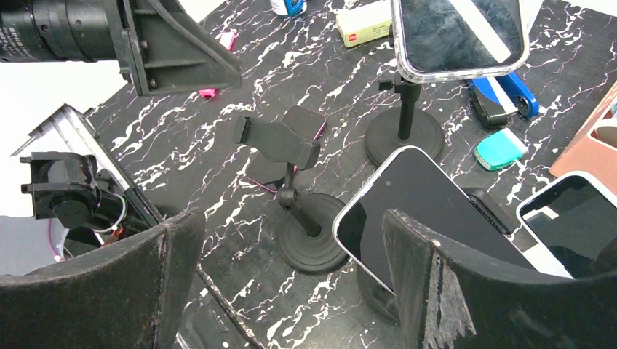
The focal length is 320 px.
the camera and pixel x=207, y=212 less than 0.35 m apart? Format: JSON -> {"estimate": false}
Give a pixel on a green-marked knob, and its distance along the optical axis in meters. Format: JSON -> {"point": null, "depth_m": null}
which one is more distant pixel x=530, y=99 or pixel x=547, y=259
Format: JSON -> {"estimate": "pixel x=530, y=99"}
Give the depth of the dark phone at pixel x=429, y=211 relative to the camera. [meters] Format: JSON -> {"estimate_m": 0.18}
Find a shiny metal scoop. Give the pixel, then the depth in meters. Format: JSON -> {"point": null, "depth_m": null}
